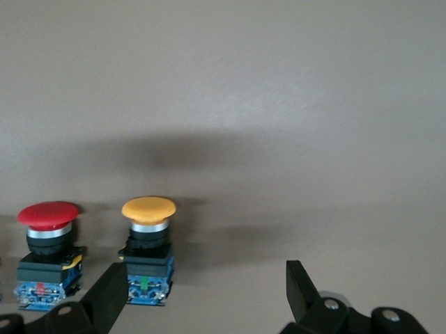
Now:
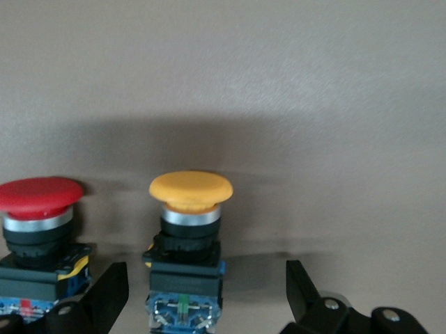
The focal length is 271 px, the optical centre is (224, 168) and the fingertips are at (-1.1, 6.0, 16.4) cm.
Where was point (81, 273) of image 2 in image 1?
[77, 266]
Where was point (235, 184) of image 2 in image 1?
[180, 204]
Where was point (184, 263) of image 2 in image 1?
[144, 256]
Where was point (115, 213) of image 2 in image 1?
[100, 225]
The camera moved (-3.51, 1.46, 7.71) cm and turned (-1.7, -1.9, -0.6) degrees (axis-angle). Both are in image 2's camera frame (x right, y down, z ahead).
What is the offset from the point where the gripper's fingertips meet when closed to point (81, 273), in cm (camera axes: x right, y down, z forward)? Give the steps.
In image 1: (77, 266)
Lens distortion: small
Corrected for the turn = (77, 266) rotated by (1.7, 1.9, 0.6) degrees = (89, 254)
Shift in y = 254 - 273 = -19 px
Pixels from centre = 254 - 168 = 86 px
Depth = (focal length * move down - pixels from centre * move ahead) / shift = (271 * 1.46 - 86 * 7.71) / (-19) = (395.66 - 663.06) / (-19) = -267.4 / (-19) = 14.1 cm
Right of the camera = (x - centre x) * depth / focal length = (81 - 224) * 14.1 / 271 = -7.4 cm
Down from the camera = (y - centre y) * depth / focal length = (273 - 168) * 14.1 / 271 = 5.5 cm
From the fingertips = (right, down, depth) - fingertips = (-7.4, 5.5, 14.1) - (-1.1, 6.0, 16.4) = (-6.3, -0.5, -2.3) cm
Between the fingers? no
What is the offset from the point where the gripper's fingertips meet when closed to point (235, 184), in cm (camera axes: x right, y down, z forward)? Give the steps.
In image 1: (180, 204)
Lens distortion: small
Corrected for the turn = (180, 204) rotated by (1.7, 1.9, 0.6) degrees = (189, 195)
Shift in x = 189 - 235 = -46 px
Pixels from centre = 189 - 224 = -35 px
Depth = (focal length * move right - pixels from centre * move ahead) / shift = (271 * (-3.51) - (-35) * 7.71) / (-46) = (-951.21 - (-269.85)) / (-46) = -681.36 / (-46) = 14.8 cm
Right of the camera = (x - centre x) * depth / focal length = (235 - 224) * 14.8 / 271 = 0.6 cm
Down from the camera = (y - centre y) * depth / focal length = (184 - 168) * 14.8 / 271 = 0.9 cm
From the fingertips = (right, down, depth) - fingertips = (0.6, 0.9, 14.8) - (-1.1, 6.0, 16.4) = (1.7, -5.1, -1.6) cm
Between the fingers? no
